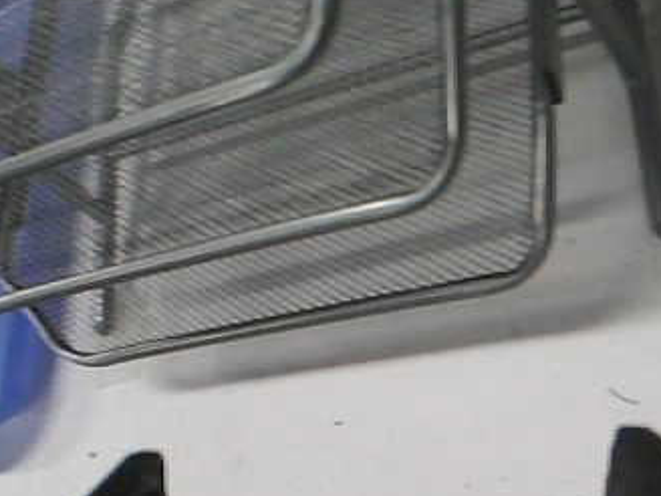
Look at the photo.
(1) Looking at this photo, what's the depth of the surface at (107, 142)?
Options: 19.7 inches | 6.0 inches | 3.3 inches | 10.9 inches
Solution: 10.9 inches
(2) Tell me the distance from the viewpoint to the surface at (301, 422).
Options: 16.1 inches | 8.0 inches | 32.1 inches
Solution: 16.1 inches
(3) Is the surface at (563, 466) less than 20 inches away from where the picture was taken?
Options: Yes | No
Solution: Yes
